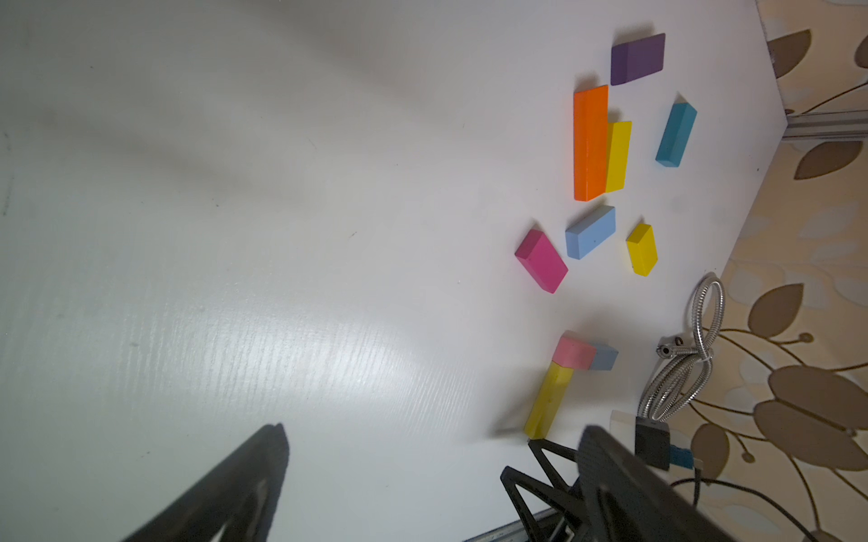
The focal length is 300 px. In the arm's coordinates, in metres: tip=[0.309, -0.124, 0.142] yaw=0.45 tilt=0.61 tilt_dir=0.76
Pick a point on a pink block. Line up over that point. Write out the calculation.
Pink block: pixel (538, 254)
Going straight down, the gripper lands at: (325, 302)
Error right in the image ≈ 0.182 m
Error up in the image ≈ 0.009 m
Image right, in the arm's axes = (cos(yaw), sin(yaw)) = (cos(0.45), sin(0.45)) = (0.900, 0.435)
Image up, in the arm's axes = (-sin(yaw), cos(yaw)) = (-0.435, 0.900)
Move = error right × image right + error up × image up = 0.182 × (0.900, 0.435) + 0.009 × (-0.435, 0.900) = (0.160, 0.087) m
New position = tip + move = (0.309, -0.124) + (0.160, 0.087) = (0.469, -0.037) m
Length of the move = √(0.160² + 0.087²) = 0.182 m
Lined up before moving (within 0.02 m)? 0.182 ≥ 0.02, so no
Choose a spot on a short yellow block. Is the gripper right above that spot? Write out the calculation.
Short yellow block: pixel (559, 375)
Going straight down, the gripper lands at: (325, 302)
Error right in the image ≈ 0.242 m
Error up in the image ≈ -0.133 m
Image right, in the arm's axes = (cos(yaw), sin(yaw)) = (cos(0.45), sin(0.45)) = (0.900, 0.435)
Image up, in the arm's axes = (-sin(yaw), cos(yaw)) = (-0.435, 0.900)
Move = error right × image right + error up × image up = 0.242 × (0.900, 0.435) + (-0.133) × (-0.435, 0.900) = (0.276, -0.014) m
New position = tip + move = (0.309, -0.124) + (0.276, -0.014) = (0.585, -0.138) m
Length of the move = √(0.276² + (-0.014)²) = 0.276 m
Lined up (within 0.02 m)? 0.276 ≥ 0.02, so no
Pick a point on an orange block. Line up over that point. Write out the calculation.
Orange block: pixel (592, 100)
Going straight down, the gripper lands at: (325, 302)
Error right in the image ≈ 0.226 m
Error up in the image ≈ 0.131 m
Image right, in the arm's axes = (cos(yaw), sin(yaw)) = (cos(0.45), sin(0.45)) = (0.900, 0.435)
Image up, in the arm's axes = (-sin(yaw), cos(yaw)) = (-0.435, 0.900)
Move = error right × image right + error up × image up = 0.226 × (0.900, 0.435) + 0.131 × (-0.435, 0.900) = (0.146, 0.216) m
New position = tip + move = (0.309, -0.124) + (0.146, 0.216) = (0.455, 0.092) m
Length of the move = √(0.146² + 0.216²) = 0.261 m
Lined up before moving (within 0.02 m)? 0.261 ≥ 0.02, so no
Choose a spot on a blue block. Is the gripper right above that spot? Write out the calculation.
Blue block: pixel (682, 115)
Going straight down, the gripper lands at: (325, 302)
Error right in the image ≈ 0.390 m
Error up in the image ≈ 0.133 m
Image right, in the arm's axes = (cos(yaw), sin(yaw)) = (cos(0.45), sin(0.45)) = (0.900, 0.435)
Image up, in the arm's axes = (-sin(yaw), cos(yaw)) = (-0.435, 0.900)
Move = error right × image right + error up × image up = 0.390 × (0.900, 0.435) + 0.133 × (-0.435, 0.900) = (0.293, 0.289) m
New position = tip + move = (0.309, -0.124) + (0.293, 0.289) = (0.602, 0.165) m
Length of the move = √(0.293² + 0.289²) = 0.412 m
Lined up (within 0.02 m)? 0.412 ≥ 0.02, so no
